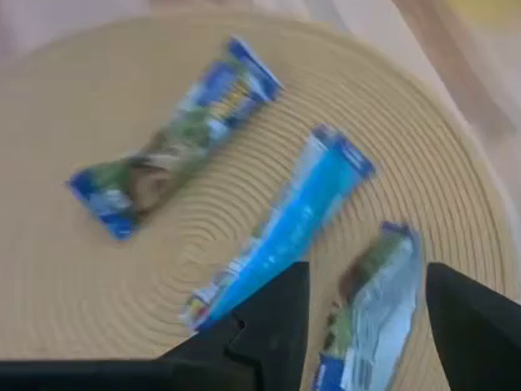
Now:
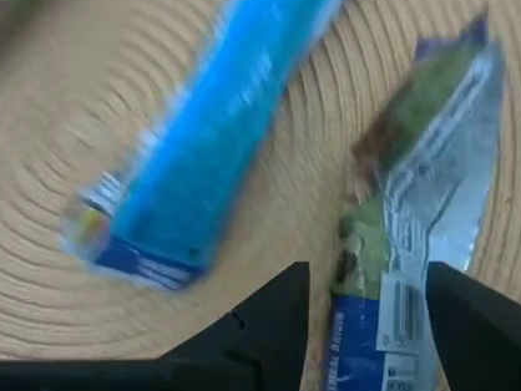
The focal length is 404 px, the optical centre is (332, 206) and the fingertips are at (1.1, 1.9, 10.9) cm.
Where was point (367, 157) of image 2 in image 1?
[345, 283]
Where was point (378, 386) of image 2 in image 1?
out of view
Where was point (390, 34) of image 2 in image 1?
[368, 223]
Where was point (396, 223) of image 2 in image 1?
[360, 322]
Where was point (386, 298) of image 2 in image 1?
[348, 361]
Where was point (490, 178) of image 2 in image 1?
[413, 309]
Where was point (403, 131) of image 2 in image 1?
[366, 272]
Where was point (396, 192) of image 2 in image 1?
[361, 304]
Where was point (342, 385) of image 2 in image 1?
out of view
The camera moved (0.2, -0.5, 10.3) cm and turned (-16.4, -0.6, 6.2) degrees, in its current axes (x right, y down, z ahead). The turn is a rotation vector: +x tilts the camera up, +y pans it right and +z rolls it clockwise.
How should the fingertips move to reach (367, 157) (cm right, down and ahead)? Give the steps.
In image 1: (345, 283)
Lens distortion: small, but the point shifts too little to triangulate reliably
Depth: about 10.9 cm
Right of the camera = (x - centre x) * depth / focal length = (367 - 332) * 10.9 / 404 = 0.9 cm
Down from the camera = (y - centre y) * depth / focal length = (157 - 206) * 10.9 / 404 = -1.3 cm
Offset = (right, down, depth) - fingertips = (0.9, -1.3, 10.9) - (1.1, 1.9, 10.9) = (-0.2, -3.2, 0.0) cm
Between the fingers? no
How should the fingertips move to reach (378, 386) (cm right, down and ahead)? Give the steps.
In image 1: out of view, so can't triangulate
Depth: about 10.1 cm
Right of the camera = (x - centre x) * depth / focal length = (378 - 332) * 10.1 / 404 = 1.1 cm
Down from the camera = (y - centre y) * depth / focal length = (386 - 206) * 10.1 / 404 = 4.5 cm
Offset = (right, down, depth) - fingertips = (1.1, 4.5, 10.1) - (1.1, 1.9, 10.9) = (0.0, 2.6, -0.8) cm
Between the fingers? no
